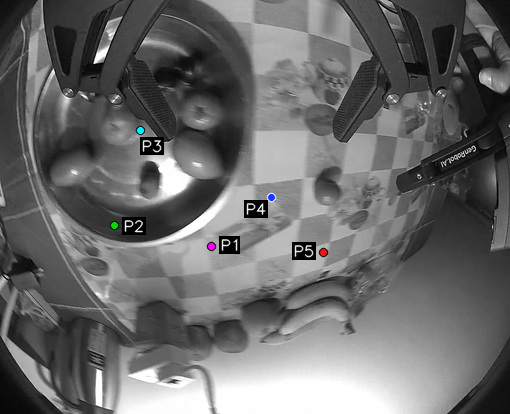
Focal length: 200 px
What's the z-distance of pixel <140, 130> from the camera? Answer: 163 mm
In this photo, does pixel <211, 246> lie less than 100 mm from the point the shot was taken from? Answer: no
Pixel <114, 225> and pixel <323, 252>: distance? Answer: 322 mm
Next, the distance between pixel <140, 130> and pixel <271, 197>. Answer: 171 mm
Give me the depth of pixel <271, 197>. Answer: 243 mm
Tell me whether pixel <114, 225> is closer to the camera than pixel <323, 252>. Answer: yes
